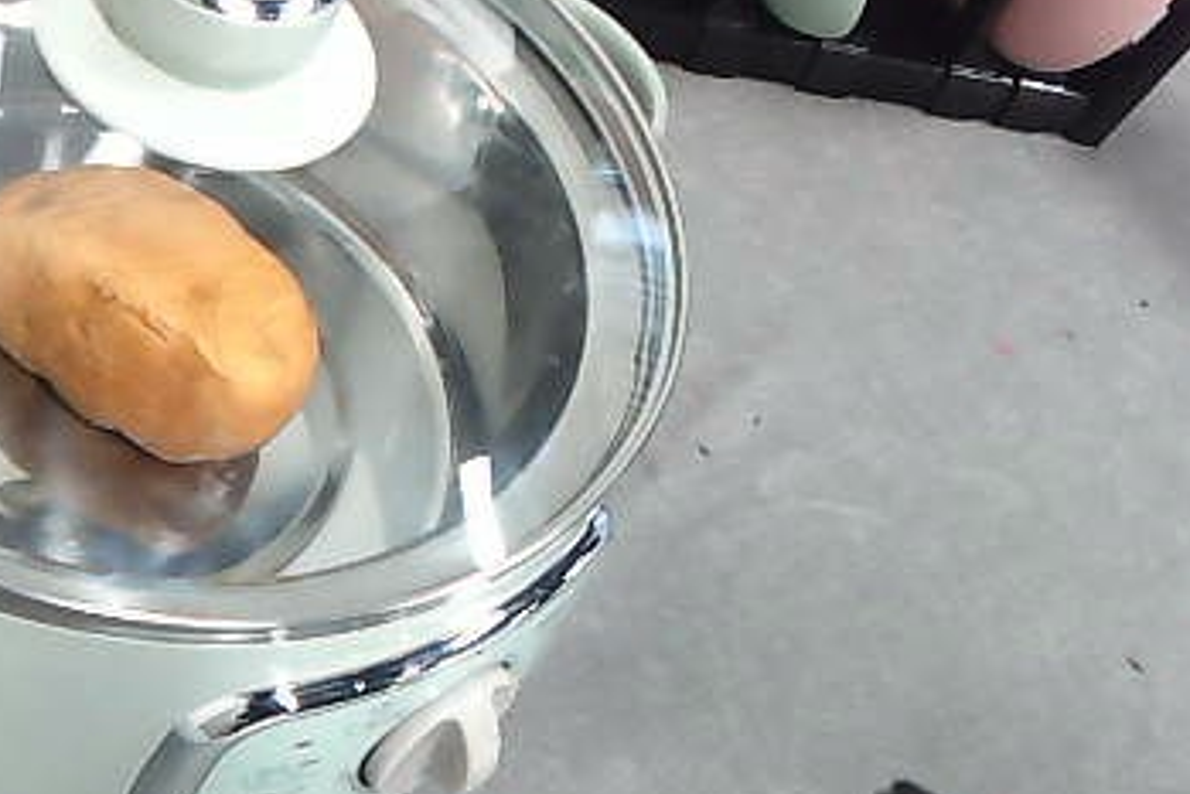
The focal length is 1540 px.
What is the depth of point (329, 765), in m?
0.32
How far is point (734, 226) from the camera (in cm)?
60.6
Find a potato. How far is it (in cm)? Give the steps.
Pixel: (110, 277)
Edge pixels: (5, 187), (283, 424)
Size in pixels = √((283 - 5)² + (424 - 187)²) = 365 px
Real size ≈ 9.0 cm
Distance = focal length × real size / size in pixels = 1540 × 9.0 / 365 = 38.0 cm
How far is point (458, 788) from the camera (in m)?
0.33
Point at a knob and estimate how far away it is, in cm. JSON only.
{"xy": [444, 744], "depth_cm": 32.5}
